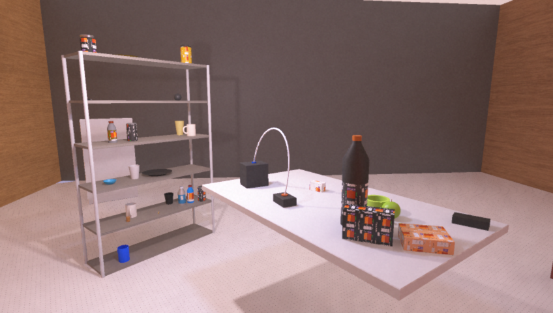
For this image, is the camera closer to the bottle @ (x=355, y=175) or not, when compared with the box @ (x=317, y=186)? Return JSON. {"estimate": true}
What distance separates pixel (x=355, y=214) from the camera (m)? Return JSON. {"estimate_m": 0.95}
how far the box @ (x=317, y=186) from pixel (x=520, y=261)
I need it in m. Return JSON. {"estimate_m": 1.78}
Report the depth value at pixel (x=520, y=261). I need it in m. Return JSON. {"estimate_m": 2.20}
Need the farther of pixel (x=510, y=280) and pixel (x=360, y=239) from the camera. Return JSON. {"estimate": "pixel (x=510, y=280)"}
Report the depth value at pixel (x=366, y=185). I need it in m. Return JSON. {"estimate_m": 1.04}
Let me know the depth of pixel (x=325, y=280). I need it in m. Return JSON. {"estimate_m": 1.97}
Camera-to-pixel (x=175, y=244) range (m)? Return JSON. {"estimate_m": 2.41}
